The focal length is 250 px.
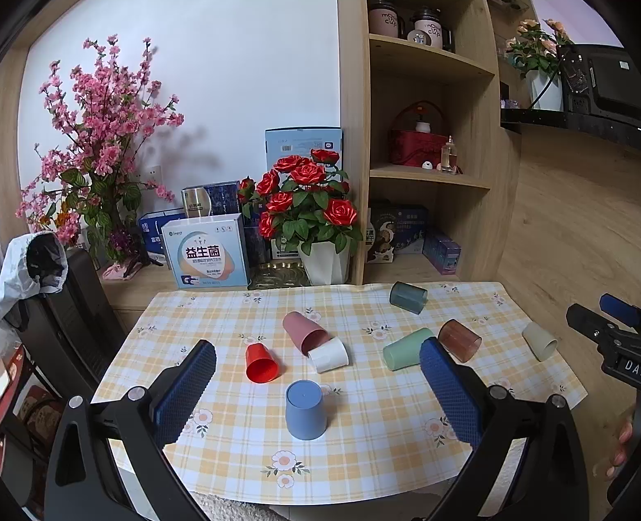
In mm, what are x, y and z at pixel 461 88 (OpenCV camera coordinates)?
(519, -635, 661)

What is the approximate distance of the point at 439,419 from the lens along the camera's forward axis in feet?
1.202

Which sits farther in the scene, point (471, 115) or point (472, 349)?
point (471, 115)

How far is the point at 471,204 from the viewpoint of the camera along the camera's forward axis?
2.494 ft

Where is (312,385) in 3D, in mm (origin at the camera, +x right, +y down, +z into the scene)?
(-12, 188, 349)

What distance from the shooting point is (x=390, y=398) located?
0.426 metres

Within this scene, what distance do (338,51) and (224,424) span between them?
3.961ft

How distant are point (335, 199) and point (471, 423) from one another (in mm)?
611

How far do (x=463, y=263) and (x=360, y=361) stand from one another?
58.8cm

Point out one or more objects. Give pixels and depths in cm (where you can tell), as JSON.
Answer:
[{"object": "red cup", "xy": [261, 363]}, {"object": "pink blossom plant", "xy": [92, 159]}, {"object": "black chair", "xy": [72, 307]}, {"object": "white cup", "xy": [328, 355], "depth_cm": 47.3}, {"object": "blue cup", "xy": [304, 410], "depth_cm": 31.2}, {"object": "pink cup", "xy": [304, 332], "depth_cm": 51.0}]

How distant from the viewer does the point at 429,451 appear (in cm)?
31.0

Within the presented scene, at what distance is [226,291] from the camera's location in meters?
0.763

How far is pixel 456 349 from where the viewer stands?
1.603 ft

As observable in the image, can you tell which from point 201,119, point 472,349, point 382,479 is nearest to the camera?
point 382,479

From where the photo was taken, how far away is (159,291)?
2.643 feet

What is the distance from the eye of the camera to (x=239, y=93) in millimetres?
797

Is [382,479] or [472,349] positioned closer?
[382,479]

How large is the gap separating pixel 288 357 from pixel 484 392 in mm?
509
